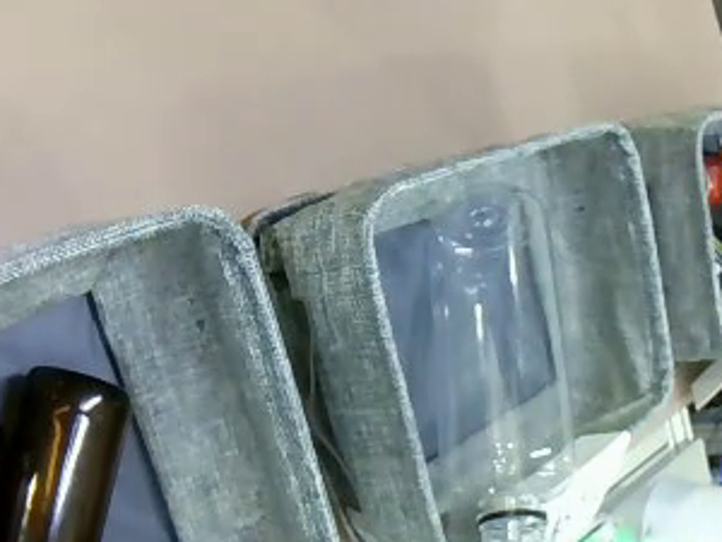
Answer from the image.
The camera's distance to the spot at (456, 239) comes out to 62.3 centimetres.
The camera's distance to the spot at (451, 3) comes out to 66.5 centimetres.
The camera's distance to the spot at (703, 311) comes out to 71.8 centimetres.
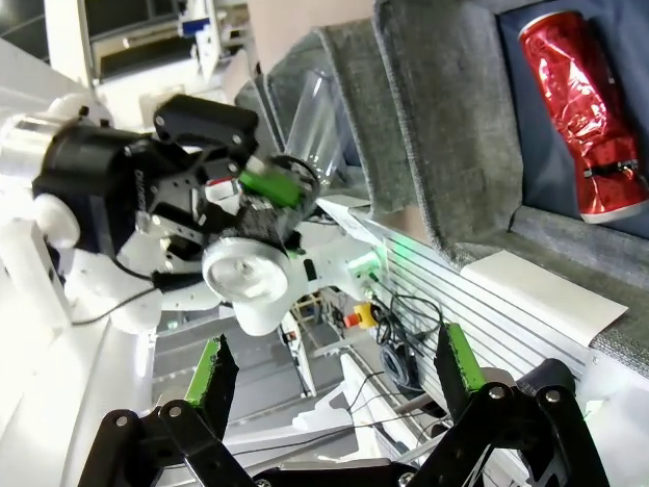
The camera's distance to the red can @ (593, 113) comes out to 16.7 centimetres.
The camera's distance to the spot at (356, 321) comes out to 110.1 centimetres.
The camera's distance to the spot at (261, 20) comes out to 87.8 centimetres.
